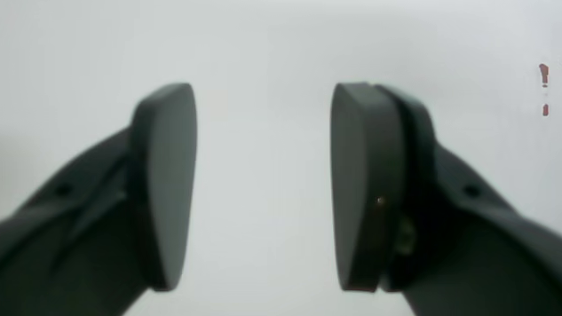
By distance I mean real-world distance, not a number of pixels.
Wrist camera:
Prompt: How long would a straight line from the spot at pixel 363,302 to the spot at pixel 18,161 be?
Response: 6.4 inches

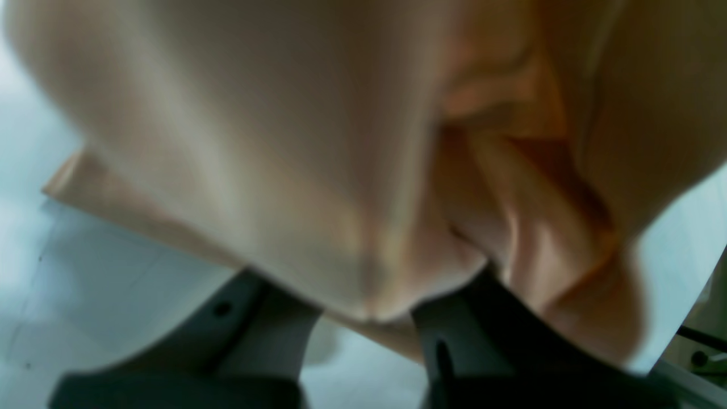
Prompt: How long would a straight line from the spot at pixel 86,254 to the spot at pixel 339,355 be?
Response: 3.7 inches

